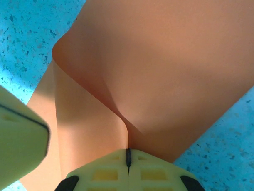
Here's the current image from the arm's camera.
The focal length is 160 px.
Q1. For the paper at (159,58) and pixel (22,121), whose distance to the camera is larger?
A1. paper at (159,58)

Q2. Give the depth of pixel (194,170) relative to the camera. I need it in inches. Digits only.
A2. 3.3

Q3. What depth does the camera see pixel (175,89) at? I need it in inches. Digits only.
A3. 3.3

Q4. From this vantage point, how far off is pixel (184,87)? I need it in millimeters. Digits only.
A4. 83

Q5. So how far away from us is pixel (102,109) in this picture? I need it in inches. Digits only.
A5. 3.9

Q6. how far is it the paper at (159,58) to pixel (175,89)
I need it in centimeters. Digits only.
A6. 1.8

